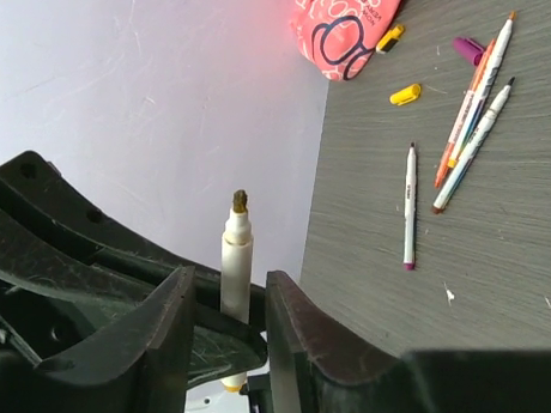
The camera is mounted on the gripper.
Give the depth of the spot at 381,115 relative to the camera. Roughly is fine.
58 cm
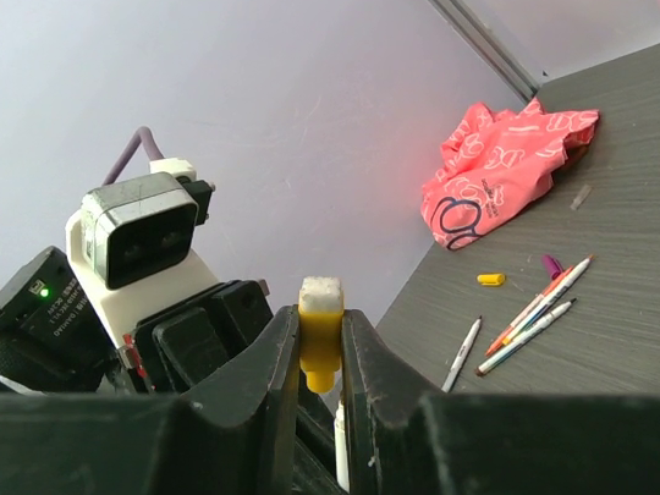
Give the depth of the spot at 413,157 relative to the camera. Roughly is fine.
88 cm
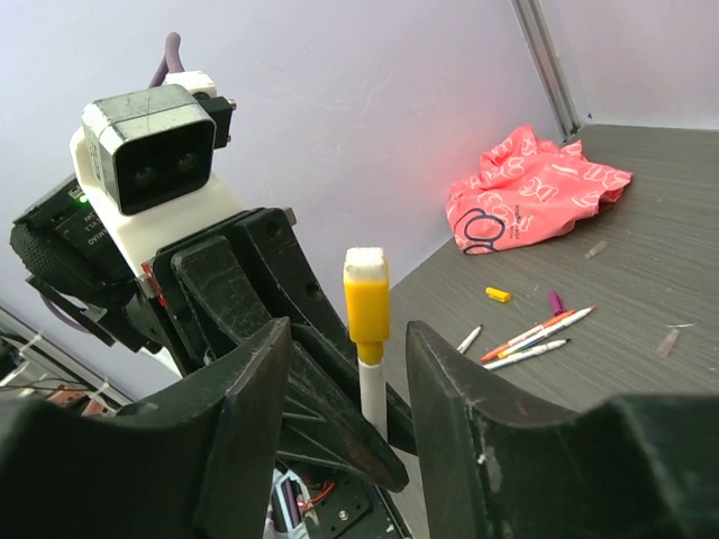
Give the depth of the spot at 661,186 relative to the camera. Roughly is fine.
64 cm
